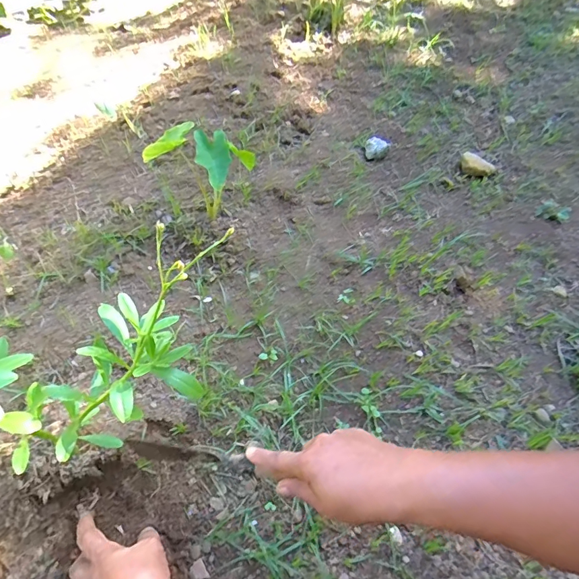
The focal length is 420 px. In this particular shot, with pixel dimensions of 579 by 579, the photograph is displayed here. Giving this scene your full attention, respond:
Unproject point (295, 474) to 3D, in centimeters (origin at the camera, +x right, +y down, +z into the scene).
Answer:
(0.5, 16.5, 37.5)

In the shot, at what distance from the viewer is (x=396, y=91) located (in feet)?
3.707

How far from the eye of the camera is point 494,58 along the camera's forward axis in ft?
4.299

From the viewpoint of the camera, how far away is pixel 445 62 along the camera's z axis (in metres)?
1.244

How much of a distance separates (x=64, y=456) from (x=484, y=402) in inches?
21.52

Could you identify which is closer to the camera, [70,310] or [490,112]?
[70,310]

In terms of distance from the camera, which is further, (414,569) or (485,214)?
(485,214)

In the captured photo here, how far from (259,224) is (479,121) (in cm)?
74.6

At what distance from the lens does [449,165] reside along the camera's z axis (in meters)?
0.976

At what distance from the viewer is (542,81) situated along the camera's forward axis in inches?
48.27

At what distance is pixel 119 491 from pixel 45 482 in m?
0.083

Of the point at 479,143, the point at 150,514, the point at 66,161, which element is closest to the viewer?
the point at 150,514

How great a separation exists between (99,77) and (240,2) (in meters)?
0.477

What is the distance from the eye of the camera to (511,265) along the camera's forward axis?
2.668 ft

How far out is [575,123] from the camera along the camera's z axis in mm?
1110

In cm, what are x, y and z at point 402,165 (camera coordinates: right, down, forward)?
(25.7, -28.0, 95.3)

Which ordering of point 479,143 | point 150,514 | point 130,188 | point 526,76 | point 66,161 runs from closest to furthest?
point 150,514 < point 130,188 < point 66,161 < point 479,143 < point 526,76

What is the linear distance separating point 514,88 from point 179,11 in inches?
43.04

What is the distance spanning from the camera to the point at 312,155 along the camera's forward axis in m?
0.937

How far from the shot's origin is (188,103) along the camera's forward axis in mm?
942

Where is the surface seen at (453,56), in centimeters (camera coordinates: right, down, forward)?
(49.3, -70.0, 126.5)

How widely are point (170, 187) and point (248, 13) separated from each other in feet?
2.478
